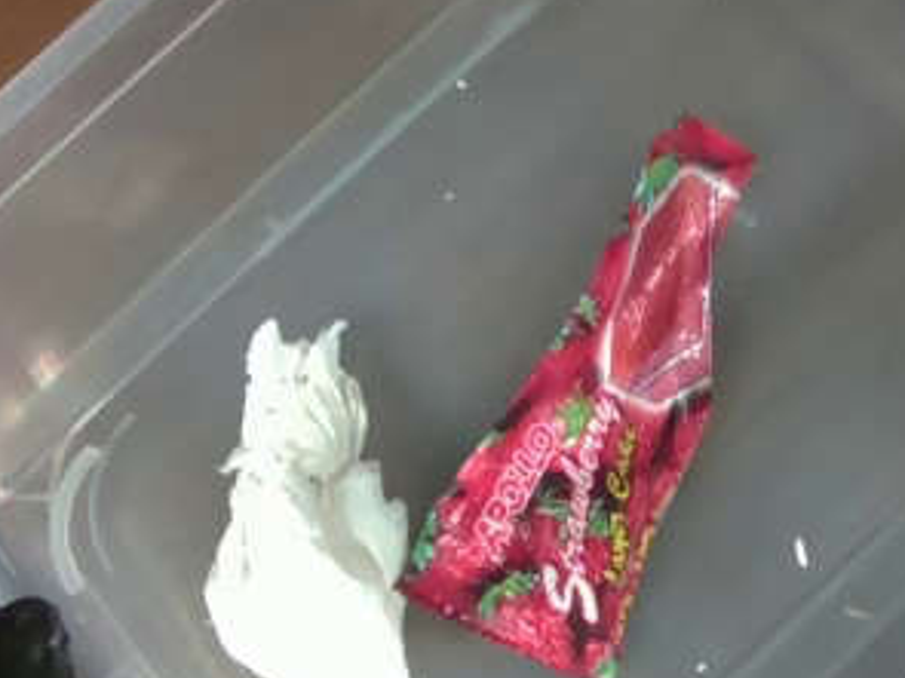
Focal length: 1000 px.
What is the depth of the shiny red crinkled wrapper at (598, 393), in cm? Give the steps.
True span ≈ 14.2 cm
Endpoints: (503, 641), (702, 123)
Apparent span = √((702 − 503)² + (641 − 123)²) = 555 px
Depth = focal length × true span ÷ apparent span = 1000 × 14.2 ÷ 555 = 25.6 cm
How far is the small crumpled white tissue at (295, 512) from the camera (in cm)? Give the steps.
True span ≈ 4.1 cm
Endpoints: (233, 514), (404, 510)
Apparent span = √((404 − 233)² + (514 − 510)²) = 171 px
Depth = focal length × true span ÷ apparent span = 1000 × 4.1 ÷ 171 = 24.0 cm
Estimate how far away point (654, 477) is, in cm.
24.9
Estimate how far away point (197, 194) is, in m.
0.25
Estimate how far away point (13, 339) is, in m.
0.24
